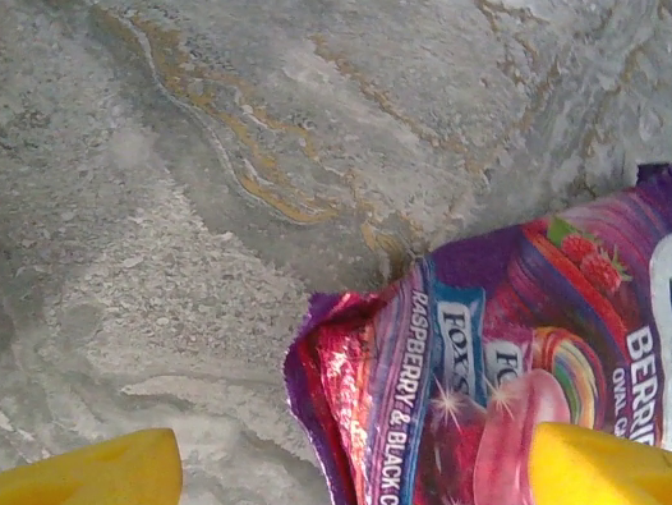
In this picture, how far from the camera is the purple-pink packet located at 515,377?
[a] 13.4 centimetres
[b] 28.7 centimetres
[a] 13.4 centimetres

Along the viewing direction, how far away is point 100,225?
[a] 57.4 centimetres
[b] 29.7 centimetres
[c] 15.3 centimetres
[c] 15.3 centimetres

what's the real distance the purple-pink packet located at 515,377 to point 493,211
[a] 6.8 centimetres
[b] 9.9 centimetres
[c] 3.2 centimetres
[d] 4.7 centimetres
[a] 6.8 centimetres

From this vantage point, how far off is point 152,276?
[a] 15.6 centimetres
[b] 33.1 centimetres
[a] 15.6 centimetres

